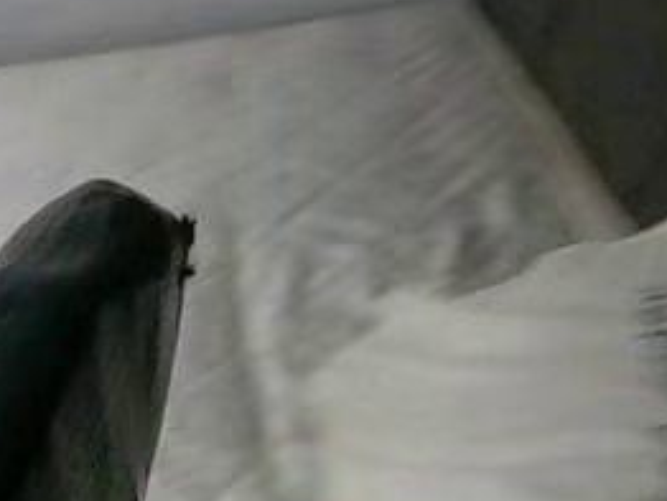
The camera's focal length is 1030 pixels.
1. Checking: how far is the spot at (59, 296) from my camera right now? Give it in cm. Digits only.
7.8
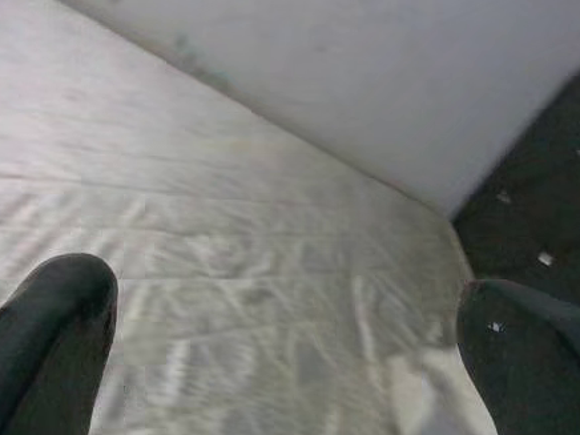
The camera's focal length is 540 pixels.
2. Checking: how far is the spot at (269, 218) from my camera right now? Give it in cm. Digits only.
98.5
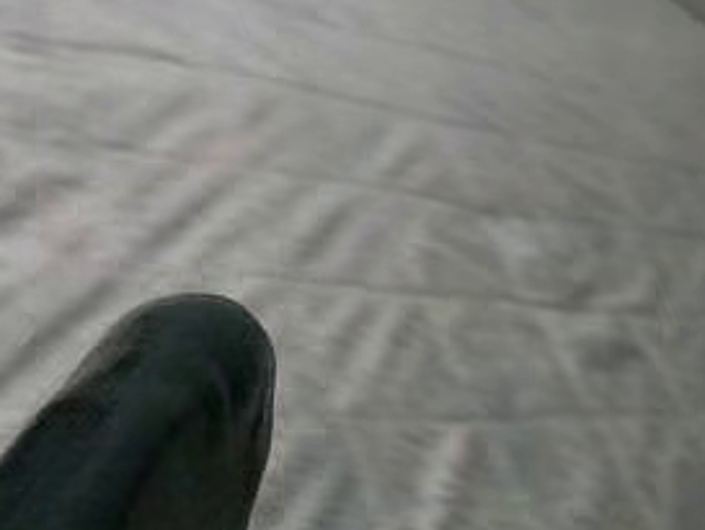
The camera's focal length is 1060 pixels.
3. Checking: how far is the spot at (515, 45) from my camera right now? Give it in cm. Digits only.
100.2
